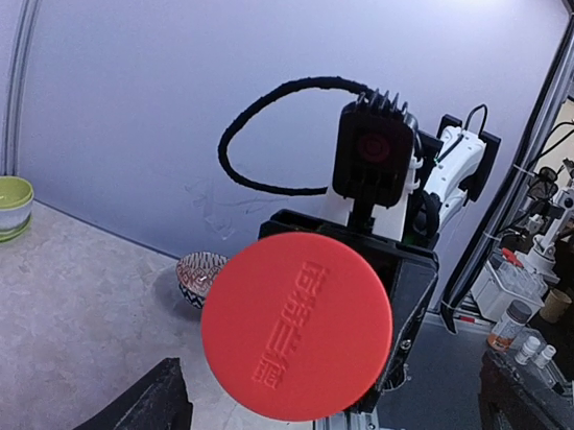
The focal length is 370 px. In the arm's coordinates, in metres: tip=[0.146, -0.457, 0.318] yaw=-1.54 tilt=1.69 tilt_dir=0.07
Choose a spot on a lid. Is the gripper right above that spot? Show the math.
Lid: at (299, 316)
Spot straight below the gripper: (333, 379)
Gap right in the picture ≈ -0.015 m
Gap up in the picture ≈ 0.002 m
Picture right, in the arm's axes = (cos(yaw), sin(yaw)) = (cos(-1.54), sin(-1.54)) = (0.031, -1.000)
Picture up, in the arm's axes = (-sin(yaw), cos(yaw)) = (1.000, 0.031)
Move = gap right * picture right + gap up * picture up = -0.015 * (0.031, -1.000) + 0.002 * (1.000, 0.031) = (0.002, 0.015) m
Target = tip + move = (0.146, -0.457) + (0.002, 0.015) = (0.148, -0.442) m
Length of the move = sqrt(0.002^2 + 0.015^2) = 0.015 m
Lined up (within 0.02 m)? 0.015 < 0.02, so yes
